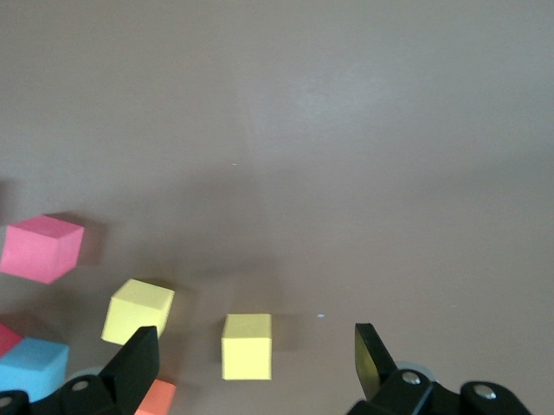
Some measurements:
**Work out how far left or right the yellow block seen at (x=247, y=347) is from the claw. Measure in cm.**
My estimate is 2.8 centimeters left.

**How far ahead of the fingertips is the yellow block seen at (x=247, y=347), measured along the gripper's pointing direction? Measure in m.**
0.250 meters forward.

